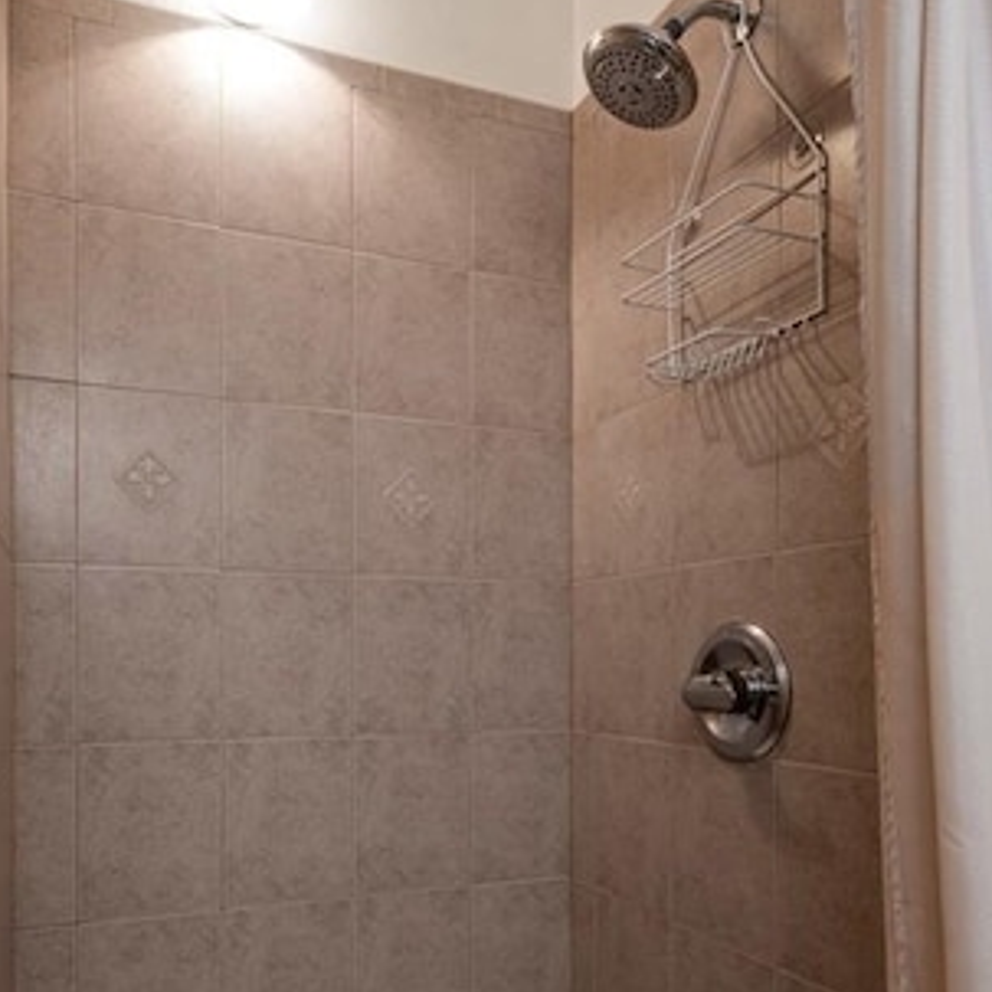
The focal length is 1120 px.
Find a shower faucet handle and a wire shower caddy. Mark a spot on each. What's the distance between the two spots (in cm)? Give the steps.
Shower faucet handle: at (738, 692), depth ≈ 131.3 cm
Wire shower caddy: at (738, 243), depth ≈ 134.9 cm
Difference in the image plane ≈ 54.1 cm
Depth difference = 134.9 − 131.3 = 3.6 cm
Straight-line distance = √(difference in the image plane² + depth difference²) = √(54.1² + 3.6²) = 54.2 cm
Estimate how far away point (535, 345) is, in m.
1.667
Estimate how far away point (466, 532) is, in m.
1.626
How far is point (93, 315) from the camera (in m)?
1.429
